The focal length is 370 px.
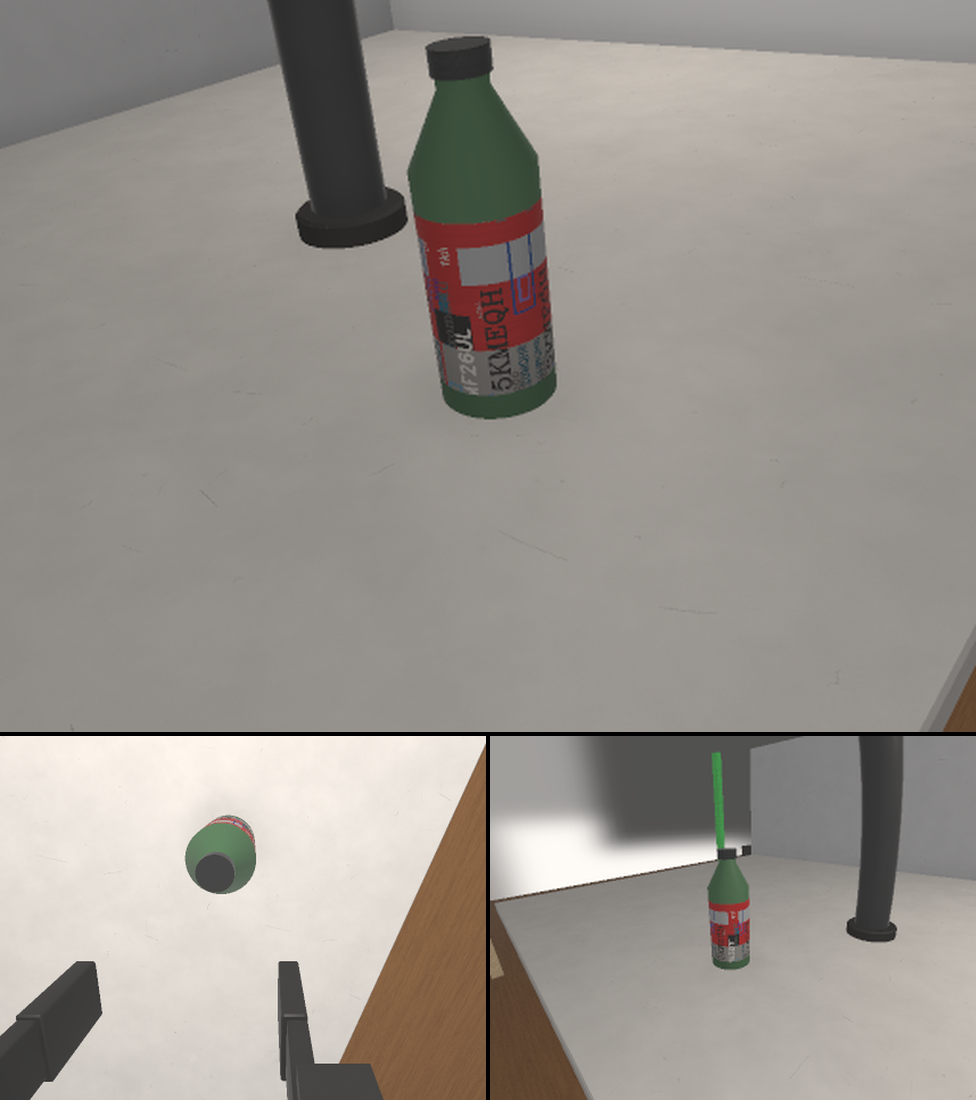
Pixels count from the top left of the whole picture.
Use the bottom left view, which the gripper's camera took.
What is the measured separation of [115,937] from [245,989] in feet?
0.617

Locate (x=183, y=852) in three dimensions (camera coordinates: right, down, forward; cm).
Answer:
(-7.4, -8.3, 46.2)

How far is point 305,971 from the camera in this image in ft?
1.690

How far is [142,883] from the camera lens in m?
0.477

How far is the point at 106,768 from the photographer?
43.1 centimetres

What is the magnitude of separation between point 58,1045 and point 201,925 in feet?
1.248

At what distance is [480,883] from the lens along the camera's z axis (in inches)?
49.44

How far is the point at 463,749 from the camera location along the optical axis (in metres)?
0.411

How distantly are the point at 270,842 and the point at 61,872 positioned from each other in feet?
0.864

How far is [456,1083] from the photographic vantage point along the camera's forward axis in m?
1.549

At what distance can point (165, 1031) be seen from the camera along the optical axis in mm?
550

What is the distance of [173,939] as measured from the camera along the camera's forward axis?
502 millimetres

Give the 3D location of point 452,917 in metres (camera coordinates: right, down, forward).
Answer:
(0.773, -0.001, 1.301)
